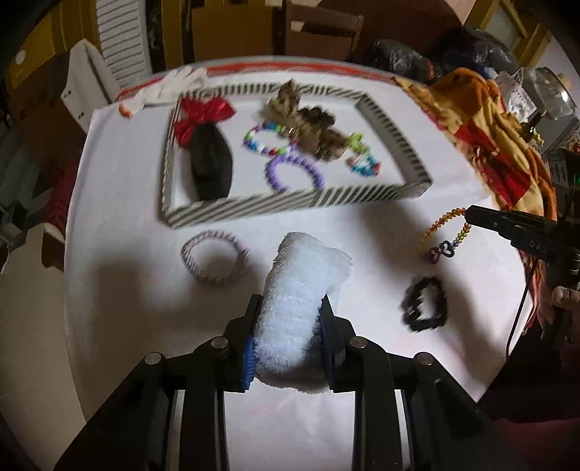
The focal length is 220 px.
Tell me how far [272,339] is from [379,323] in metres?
0.162

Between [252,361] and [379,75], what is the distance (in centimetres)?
76.4

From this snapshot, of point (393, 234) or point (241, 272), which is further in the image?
point (393, 234)

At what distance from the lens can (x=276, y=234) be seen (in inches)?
8.82

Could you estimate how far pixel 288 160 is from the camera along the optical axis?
26.4 cm

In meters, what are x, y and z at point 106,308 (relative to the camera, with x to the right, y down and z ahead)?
(-0.185, 0.065, 0.160)

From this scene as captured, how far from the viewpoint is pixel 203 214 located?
19.8 cm

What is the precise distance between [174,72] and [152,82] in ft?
0.179

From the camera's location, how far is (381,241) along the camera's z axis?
0.244 meters

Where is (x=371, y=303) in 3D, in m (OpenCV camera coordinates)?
(0.082, 0.062, 0.211)

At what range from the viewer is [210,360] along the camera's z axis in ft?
0.216

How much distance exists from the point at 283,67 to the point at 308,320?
0.550 m

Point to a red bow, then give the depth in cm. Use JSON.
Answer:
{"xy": [203, 114], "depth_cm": 25.7}

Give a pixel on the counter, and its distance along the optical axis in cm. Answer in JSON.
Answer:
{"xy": [363, 246], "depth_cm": 23.6}

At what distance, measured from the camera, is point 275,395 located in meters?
0.162

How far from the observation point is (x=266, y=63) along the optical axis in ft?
1.331

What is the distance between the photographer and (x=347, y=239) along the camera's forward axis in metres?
0.236

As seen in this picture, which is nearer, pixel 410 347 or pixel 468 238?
pixel 410 347

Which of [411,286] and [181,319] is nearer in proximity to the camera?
[181,319]
